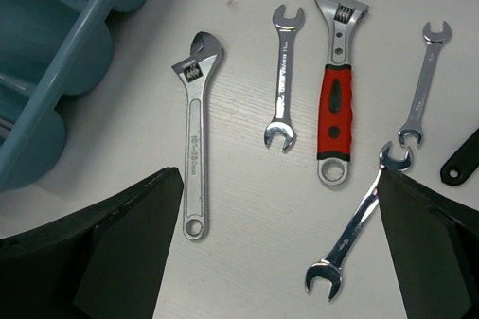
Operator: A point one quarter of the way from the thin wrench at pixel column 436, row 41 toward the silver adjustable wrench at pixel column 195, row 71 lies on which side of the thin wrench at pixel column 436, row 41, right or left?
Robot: left
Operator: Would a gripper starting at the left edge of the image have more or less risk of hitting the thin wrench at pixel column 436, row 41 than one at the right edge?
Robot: less
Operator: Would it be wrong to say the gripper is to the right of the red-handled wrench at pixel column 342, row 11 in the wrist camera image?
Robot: yes
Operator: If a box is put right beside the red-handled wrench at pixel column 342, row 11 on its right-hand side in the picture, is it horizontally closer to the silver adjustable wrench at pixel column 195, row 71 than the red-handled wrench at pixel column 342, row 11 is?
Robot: no
